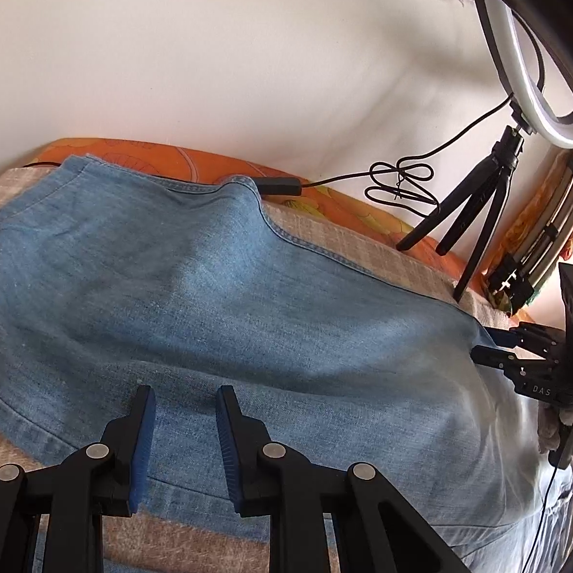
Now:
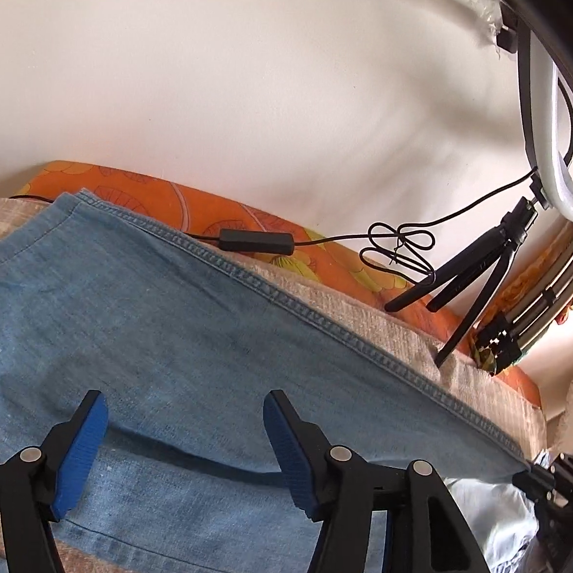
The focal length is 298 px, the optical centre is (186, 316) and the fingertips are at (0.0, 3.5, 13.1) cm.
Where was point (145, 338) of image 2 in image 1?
[166, 263]
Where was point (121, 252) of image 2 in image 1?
[133, 197]
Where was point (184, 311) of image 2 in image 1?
[203, 240]
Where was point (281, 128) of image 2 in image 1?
[274, 85]
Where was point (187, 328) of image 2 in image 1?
[207, 254]
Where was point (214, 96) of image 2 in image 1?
[210, 63]
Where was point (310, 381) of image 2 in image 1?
[336, 302]
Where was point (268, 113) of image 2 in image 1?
[261, 73]
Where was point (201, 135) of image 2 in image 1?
[201, 100]
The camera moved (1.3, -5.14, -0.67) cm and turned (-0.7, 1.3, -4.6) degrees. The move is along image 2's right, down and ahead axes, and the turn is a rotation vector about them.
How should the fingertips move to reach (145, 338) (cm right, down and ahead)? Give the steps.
Same point in image 1: (166, 263)
Lens distortion: small
Without the rotation = (166, 263) rotated by (0.7, -1.3, 4.6) degrees = (164, 257)
Parallax in y = 257 - 338 = -81 px
Pixels from centre = 257 - 316 = -59 px
Depth = (focal length × move down - pixels from centre × move ahead) / parallax = (298 × (-5.14) - (-59) × (-0.67)) / (-81) = (-1531.72 - 39.53) / (-81) = -1571.25 / (-81) = 19.4 cm
Right of the camera = (x - centre x) × depth / focal length = (145 - 186) × 19.4 / 298 = -2.7 cm
Down from the camera = (y - centre y) × depth / focal length = (338 - 316) × 19.4 / 298 = 1.4 cm
Offset = (right, down, depth) - fingertips = (-2.7, 1.4, 19.4) - (0.0, 3.5, 13.1) = (-2.7, -2.1, 6.3) cm
Between the fingers? no
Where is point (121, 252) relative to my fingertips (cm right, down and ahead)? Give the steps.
Same point in image 1: (133, 197)
Lens distortion: too large to triangulate
Estimated depth ≈ 23.2 cm
Right of the camera ≈ -5.3 cm
Down from the camera ≈ -5.1 cm
Offset = (right, down, depth) - fingertips = (-5.3, -5.1, 23.2) - (0.0, 3.5, 13.1) = (-5.3, -8.6, 10.1) cm
Between the fingers? no
